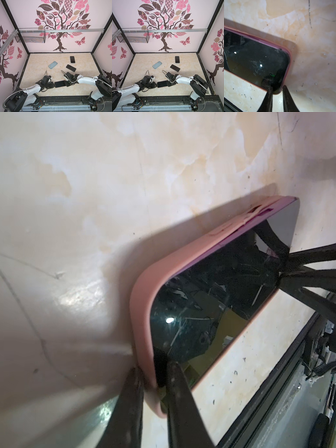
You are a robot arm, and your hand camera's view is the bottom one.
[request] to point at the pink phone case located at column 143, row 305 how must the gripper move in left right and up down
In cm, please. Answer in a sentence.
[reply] Translate 0.3 centimetres to the left and 3.6 centimetres up.
